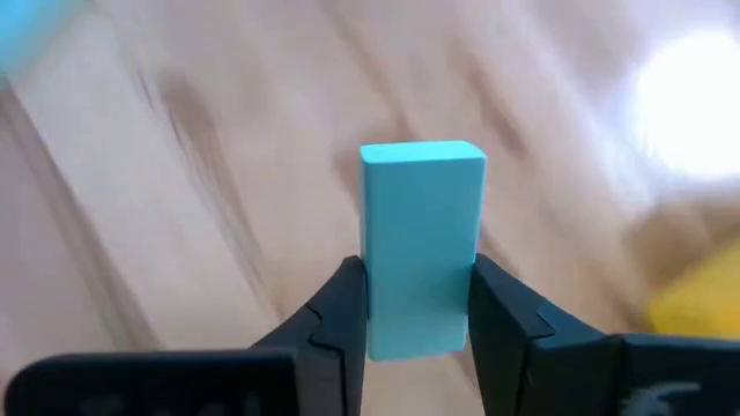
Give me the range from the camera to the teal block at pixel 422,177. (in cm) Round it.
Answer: approximately 9 centimetres
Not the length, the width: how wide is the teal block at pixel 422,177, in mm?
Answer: approximately 30 millimetres
